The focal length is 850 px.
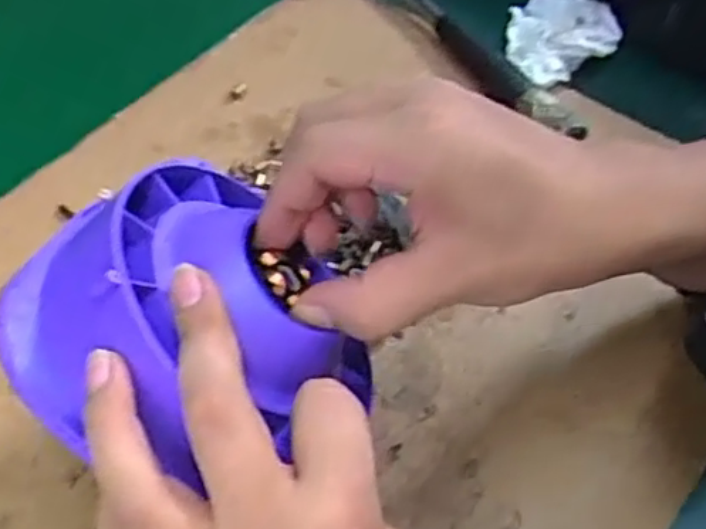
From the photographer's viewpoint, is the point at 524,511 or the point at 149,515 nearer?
the point at 149,515

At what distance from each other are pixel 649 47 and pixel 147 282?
0.423 m

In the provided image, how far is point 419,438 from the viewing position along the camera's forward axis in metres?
0.415

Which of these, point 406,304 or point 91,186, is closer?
point 406,304

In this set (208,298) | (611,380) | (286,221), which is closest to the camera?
(208,298)

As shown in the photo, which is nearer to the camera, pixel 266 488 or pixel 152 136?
pixel 266 488

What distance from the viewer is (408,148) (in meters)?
0.280

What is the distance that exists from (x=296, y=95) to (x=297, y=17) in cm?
6.7

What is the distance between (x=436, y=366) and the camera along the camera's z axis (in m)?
0.432

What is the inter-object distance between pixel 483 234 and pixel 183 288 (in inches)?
4.04

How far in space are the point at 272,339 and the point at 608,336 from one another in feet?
0.709

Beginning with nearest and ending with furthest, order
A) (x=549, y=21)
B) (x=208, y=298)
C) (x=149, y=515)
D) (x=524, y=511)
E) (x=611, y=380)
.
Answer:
(x=149, y=515) → (x=208, y=298) → (x=524, y=511) → (x=611, y=380) → (x=549, y=21)

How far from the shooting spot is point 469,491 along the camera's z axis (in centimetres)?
39.9

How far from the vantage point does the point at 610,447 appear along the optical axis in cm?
41.9

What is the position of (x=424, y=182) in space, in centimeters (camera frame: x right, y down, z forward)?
(2.3, -2.7, 28.2)

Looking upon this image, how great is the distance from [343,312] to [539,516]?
0.163 metres

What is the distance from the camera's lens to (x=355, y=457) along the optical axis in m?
0.267

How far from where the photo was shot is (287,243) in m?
0.318

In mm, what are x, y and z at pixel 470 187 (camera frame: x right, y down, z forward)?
(39, -25, 285)

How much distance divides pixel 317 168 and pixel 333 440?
0.298 feet

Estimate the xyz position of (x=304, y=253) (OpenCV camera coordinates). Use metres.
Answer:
(-0.019, -0.004, 0.332)

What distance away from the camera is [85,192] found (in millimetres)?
508

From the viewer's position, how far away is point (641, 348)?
0.441 meters
